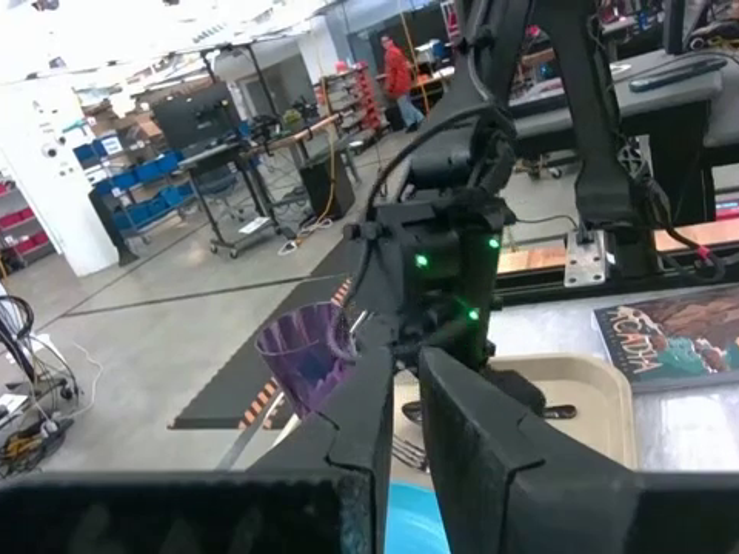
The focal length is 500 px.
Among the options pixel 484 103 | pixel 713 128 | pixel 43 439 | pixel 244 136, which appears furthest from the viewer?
pixel 244 136

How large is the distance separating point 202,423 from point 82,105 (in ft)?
14.566

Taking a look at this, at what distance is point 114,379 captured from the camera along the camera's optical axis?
3.028 meters

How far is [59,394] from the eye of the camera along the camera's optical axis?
112.78 inches

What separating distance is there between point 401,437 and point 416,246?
0.866 ft

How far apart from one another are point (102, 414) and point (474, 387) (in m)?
3.060

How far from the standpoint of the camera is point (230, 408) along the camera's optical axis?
7.627 ft

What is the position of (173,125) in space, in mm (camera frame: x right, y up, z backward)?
(-1789, 1381, -4496)

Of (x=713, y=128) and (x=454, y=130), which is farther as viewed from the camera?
(x=713, y=128)

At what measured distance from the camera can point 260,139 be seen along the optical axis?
469.3 centimetres

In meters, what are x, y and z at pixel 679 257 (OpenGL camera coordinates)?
(0.392, 0.024, -0.633)

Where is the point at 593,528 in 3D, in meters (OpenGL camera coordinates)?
(0.018, -0.021, -0.041)

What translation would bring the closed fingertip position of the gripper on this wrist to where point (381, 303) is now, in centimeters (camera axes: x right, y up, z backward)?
(0.0, 0.0, -26.8)

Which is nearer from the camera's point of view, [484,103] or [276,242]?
[484,103]

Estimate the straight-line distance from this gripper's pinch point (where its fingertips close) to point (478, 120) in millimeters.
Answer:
324

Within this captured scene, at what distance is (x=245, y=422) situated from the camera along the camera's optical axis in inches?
85.95

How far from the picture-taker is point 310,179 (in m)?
4.520

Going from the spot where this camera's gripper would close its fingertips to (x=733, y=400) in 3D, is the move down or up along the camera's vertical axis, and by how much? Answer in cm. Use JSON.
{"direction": "down", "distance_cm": 8.7}

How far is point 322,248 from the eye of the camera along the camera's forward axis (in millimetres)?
4060

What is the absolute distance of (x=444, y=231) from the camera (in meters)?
0.374

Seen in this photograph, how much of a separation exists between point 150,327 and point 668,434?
3796 mm

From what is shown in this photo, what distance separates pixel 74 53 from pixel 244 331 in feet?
12.825

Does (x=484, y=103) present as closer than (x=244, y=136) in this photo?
Yes

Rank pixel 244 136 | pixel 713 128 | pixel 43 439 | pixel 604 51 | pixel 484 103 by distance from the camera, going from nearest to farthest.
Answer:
1. pixel 484 103
2. pixel 604 51
3. pixel 713 128
4. pixel 43 439
5. pixel 244 136

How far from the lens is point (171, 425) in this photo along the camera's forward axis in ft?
7.722

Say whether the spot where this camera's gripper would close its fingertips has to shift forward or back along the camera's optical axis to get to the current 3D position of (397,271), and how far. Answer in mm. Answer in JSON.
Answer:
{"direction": "forward", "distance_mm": 244}

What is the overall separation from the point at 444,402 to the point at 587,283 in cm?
63.2
